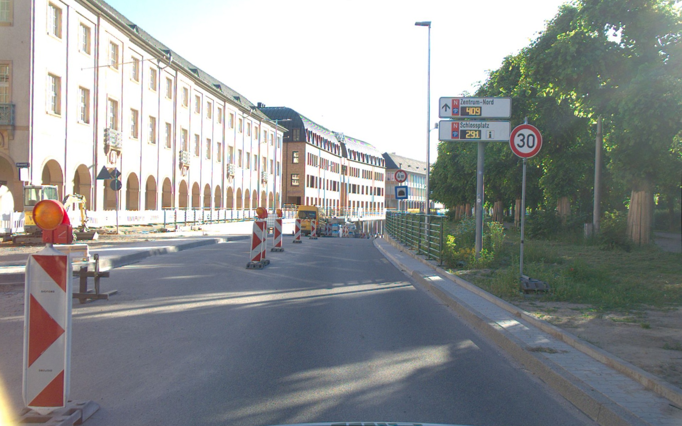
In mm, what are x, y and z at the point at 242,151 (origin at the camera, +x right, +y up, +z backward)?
(-12888, 6820, -70971)

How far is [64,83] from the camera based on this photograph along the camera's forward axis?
32.2 m

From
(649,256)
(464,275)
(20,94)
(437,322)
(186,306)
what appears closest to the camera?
(437,322)

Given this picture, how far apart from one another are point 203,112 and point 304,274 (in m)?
46.8

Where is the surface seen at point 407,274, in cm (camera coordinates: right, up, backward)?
(157, -158, -1471)

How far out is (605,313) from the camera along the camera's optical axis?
7.76 meters

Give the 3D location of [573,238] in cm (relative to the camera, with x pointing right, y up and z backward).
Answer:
(936, -114, -2366)

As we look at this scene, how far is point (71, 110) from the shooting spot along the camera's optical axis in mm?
32955

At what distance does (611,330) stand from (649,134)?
42.4 ft

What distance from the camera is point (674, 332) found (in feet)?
22.4

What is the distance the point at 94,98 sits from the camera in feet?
117

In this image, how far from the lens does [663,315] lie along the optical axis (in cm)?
811

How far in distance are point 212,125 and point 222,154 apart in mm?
4136

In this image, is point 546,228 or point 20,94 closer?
point 546,228

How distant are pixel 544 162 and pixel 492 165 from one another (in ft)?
15.5

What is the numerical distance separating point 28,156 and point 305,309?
25805 mm

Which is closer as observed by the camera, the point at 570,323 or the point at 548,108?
the point at 570,323

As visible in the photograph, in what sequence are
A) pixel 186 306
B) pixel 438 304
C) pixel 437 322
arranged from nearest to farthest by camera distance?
1. pixel 437 322
2. pixel 186 306
3. pixel 438 304

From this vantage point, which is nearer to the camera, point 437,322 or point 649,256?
point 437,322

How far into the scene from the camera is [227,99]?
6369 centimetres

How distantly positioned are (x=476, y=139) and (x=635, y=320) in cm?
755

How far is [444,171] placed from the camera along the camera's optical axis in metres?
45.9

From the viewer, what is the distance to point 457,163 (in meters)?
39.6
